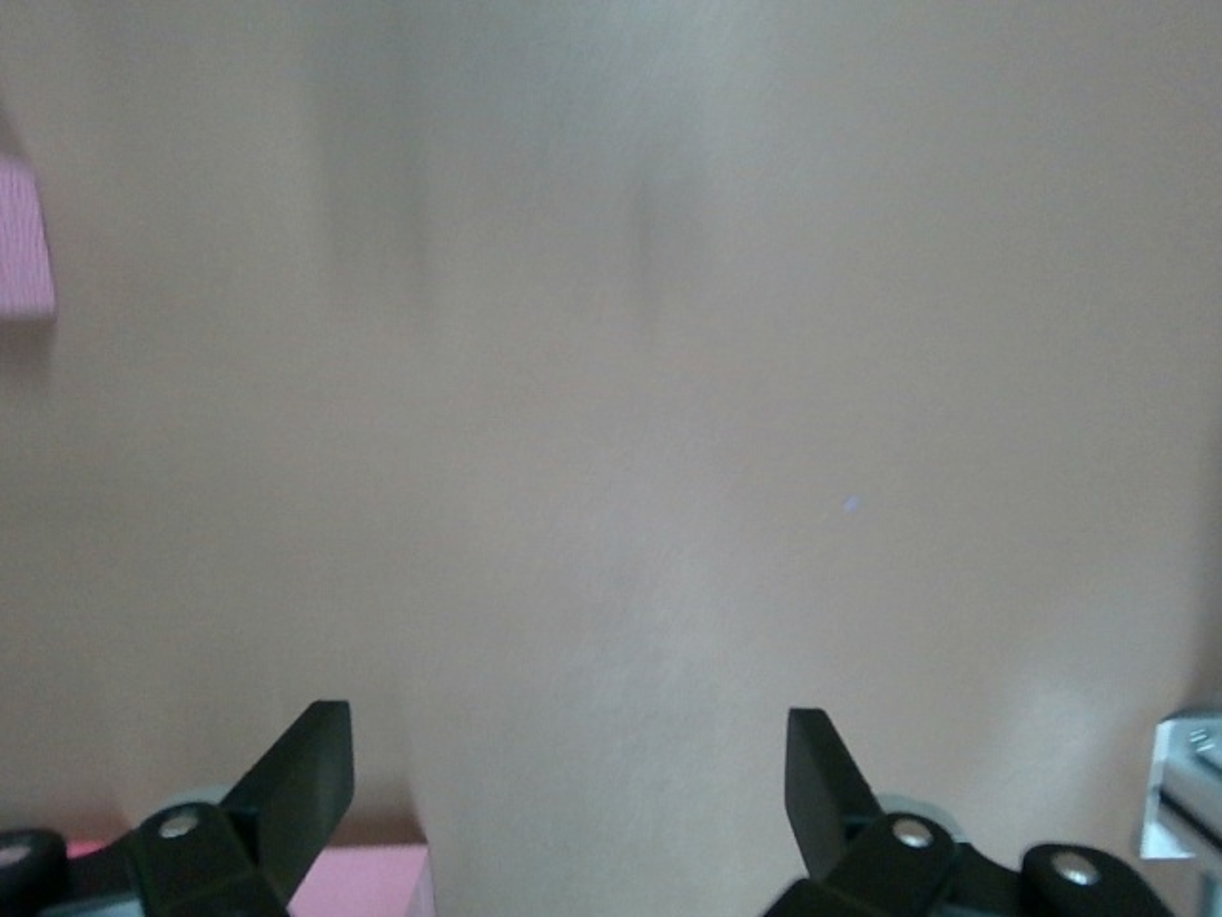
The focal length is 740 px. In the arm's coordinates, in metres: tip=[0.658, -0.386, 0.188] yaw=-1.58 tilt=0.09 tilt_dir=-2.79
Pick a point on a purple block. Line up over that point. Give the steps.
Purple block: at (27, 295)
Where the gripper would land: (583, 528)
Offset right in the picture: about -0.237 m
Offset up in the picture: about 0.114 m
Picture right, in the arm's axes = (cos(yaw), sin(yaw)) = (cos(-1.58), sin(-1.58)) = (-0.009, -1.000)
Picture up, in the arm's axes = (-sin(yaw), cos(yaw)) = (1.000, -0.009)
Move = offset right * picture right + offset up * picture up = -0.237 * (-0.009, -1.000) + 0.114 * (1.000, -0.009) = (0.116, 0.236) m
New position = tip + move = (0.658, -0.386) + (0.116, 0.236) = (0.774, -0.150) m
Length of the move = sqrt(0.116^2 + 0.236^2) = 0.263 m
Lined up before the move (within 0.02 m)? 0.263 >= 0.02, so no
